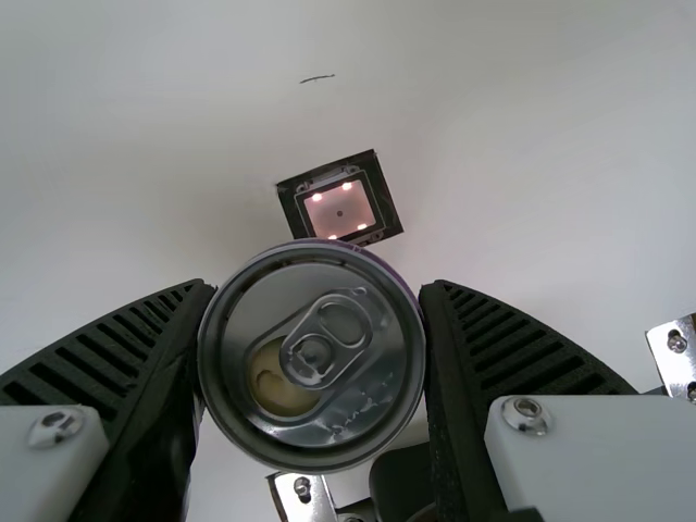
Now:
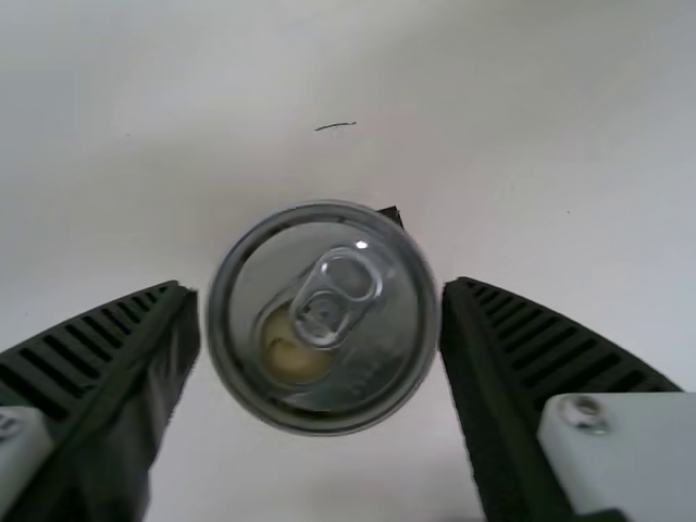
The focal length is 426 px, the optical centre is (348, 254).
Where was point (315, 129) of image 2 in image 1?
[299, 82]
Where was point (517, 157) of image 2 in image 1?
[479, 101]
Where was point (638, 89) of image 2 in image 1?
[586, 37]
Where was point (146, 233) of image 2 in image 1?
[151, 181]
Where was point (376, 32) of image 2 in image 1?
out of view
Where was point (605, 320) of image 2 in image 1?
[557, 243]
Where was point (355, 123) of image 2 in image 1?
[333, 75]
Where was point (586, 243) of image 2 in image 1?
[541, 176]
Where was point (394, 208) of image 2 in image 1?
[371, 151]
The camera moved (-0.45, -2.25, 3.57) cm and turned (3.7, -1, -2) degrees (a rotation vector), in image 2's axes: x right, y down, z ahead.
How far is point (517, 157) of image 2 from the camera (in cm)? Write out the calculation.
Match in image 1: (479, 101)
Lens distortion: small
With the camera's turn undone = (479, 101) rotated by (-3.7, 1, 2) degrees = (489, 135)
Shift in x = 489 - 517 = -28 px
Pixels from centre = 489 - 348 = 141 px
Depth = (focal length * move right - pixels from centre * move ahead) / shift = (426 * (-0.45) - 141 * 3.57) / (-28) = (-191.7 - 503.37) / (-28) = -695.07 / (-28) = 24.8 cm
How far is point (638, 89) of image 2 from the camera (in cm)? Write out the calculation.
Match in image 1: (586, 37)
Lens distortion: small
With the camera's turn undone = (586, 37) rotated by (-3.7, 1, 2) degrees = (595, 77)
Shift in x = 595 - 638 = -43 px
Pixels from centre = 595 - 348 = 247 px
Depth = (focal length * move right - pixels from centre * move ahead) / shift = (426 * (-0.45) - 247 * 3.57) / (-43) = (-191.7 - 881.79) / (-43) = -1073.49 / (-43) = 25.0 cm
